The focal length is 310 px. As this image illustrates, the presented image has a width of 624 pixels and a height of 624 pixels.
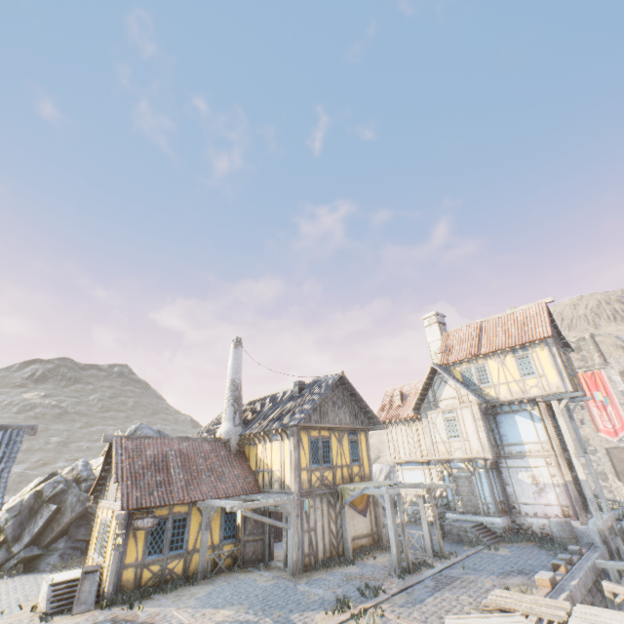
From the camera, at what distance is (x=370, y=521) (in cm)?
1686

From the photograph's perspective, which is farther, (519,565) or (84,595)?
(519,565)

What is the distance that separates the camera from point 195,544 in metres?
13.7

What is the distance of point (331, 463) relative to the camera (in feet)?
53.9

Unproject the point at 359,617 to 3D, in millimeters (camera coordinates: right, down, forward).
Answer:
(1407, 9093, 9281)

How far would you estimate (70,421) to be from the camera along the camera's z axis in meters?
74.4

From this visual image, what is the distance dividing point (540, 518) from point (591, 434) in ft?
115

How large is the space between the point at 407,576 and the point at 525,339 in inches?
547

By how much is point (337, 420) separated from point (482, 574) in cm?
850

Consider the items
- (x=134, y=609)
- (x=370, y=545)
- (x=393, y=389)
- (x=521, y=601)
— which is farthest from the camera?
(x=393, y=389)

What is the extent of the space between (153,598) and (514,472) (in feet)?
61.1

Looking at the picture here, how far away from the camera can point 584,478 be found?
15570mm

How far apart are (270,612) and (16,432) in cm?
1138

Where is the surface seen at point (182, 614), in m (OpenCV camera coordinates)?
(-4.17, 9.78, 10.08)

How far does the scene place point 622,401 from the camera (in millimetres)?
40031

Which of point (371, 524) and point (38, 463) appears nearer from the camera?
point (371, 524)

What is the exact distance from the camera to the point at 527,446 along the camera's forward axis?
17734mm

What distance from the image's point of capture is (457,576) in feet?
39.3

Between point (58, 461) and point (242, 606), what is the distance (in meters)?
61.4

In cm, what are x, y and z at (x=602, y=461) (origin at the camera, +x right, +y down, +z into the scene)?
(3669, 1893, 3947)

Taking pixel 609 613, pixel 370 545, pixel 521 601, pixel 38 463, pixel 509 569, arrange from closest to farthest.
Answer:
pixel 609 613 → pixel 521 601 → pixel 509 569 → pixel 370 545 → pixel 38 463

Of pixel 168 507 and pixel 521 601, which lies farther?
pixel 168 507

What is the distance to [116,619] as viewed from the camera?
32.9 feet
